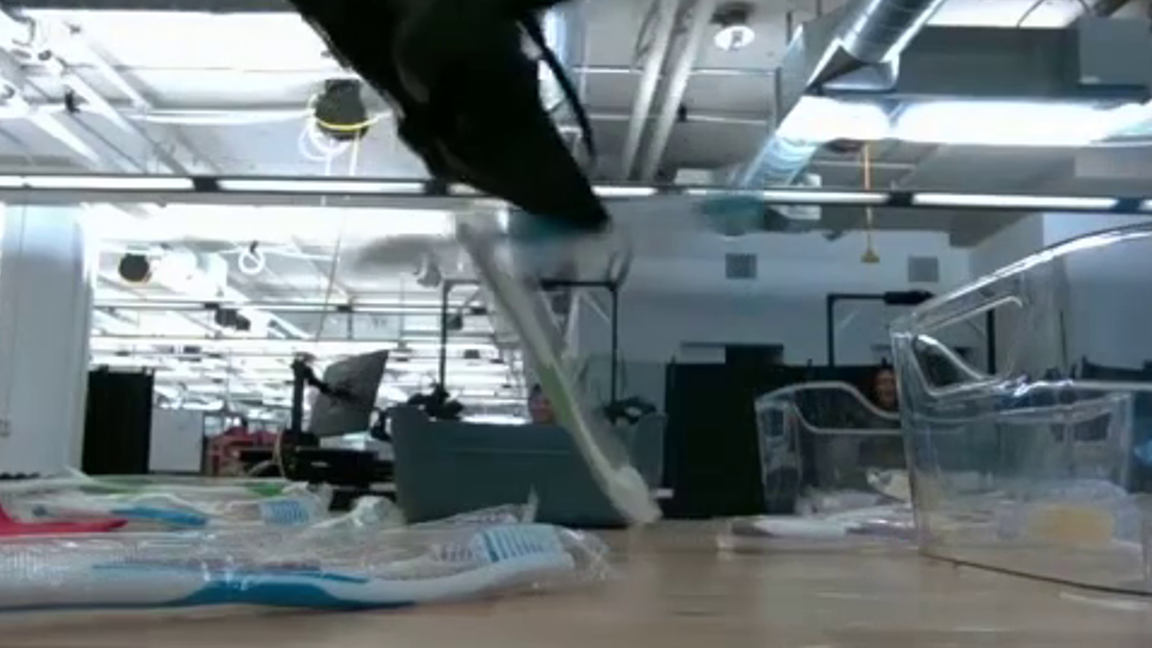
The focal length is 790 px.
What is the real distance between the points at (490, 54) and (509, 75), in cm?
1.2
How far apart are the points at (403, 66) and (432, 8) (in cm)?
2.1
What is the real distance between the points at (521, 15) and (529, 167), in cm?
8.4
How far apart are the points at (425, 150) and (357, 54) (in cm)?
7.7
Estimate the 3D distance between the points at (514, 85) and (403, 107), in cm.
4.8
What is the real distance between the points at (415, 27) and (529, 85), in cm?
8.1
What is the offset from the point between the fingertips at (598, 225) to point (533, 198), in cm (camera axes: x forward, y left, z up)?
-1.6, 3.0, 0.8
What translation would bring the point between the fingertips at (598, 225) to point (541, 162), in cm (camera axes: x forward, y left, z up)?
-1.8, 2.7, 2.3
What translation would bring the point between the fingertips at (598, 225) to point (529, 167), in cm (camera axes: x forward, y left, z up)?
-1.9, 3.2, 2.1
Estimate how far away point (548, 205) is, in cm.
35.0
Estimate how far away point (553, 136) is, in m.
0.341
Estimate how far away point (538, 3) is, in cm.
27.9
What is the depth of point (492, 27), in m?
0.262
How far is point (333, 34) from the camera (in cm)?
32.8
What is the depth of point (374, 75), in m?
0.338
